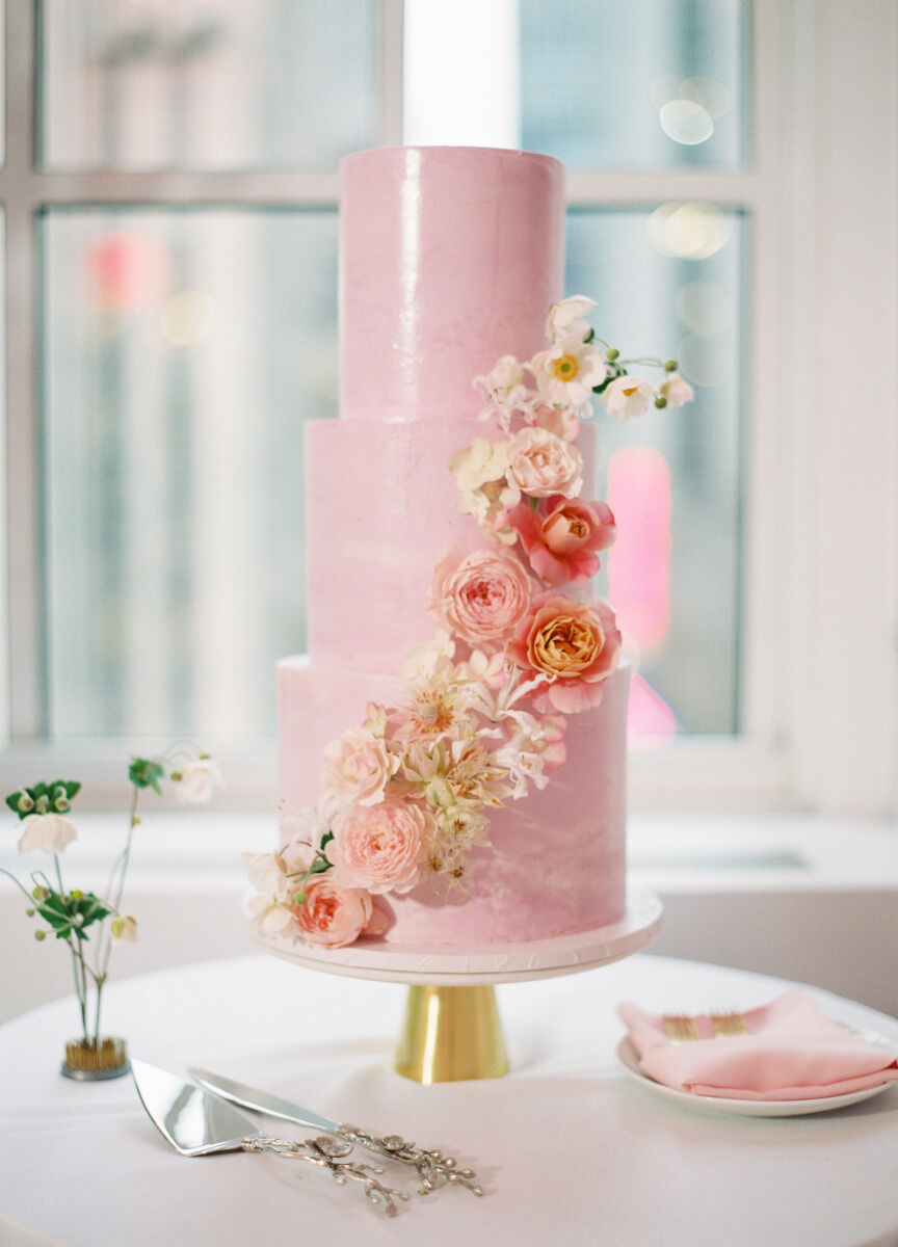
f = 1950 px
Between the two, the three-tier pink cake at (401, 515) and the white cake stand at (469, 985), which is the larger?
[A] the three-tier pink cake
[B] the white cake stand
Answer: A
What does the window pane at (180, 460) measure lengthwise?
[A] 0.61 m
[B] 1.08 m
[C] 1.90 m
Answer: A
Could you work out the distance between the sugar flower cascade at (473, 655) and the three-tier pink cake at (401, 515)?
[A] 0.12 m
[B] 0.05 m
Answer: A
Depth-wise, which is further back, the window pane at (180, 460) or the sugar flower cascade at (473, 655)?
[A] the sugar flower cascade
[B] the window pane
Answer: B
